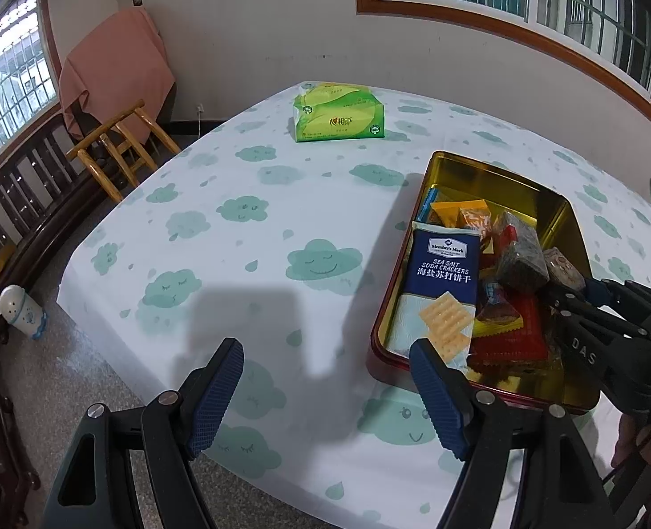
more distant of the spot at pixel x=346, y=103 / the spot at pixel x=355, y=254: The spot at pixel x=346, y=103
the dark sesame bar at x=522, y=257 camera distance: 15 cm
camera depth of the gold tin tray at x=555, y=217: 23 cm
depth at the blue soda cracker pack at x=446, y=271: 18 cm
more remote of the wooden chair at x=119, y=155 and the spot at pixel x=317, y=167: The wooden chair at x=119, y=155
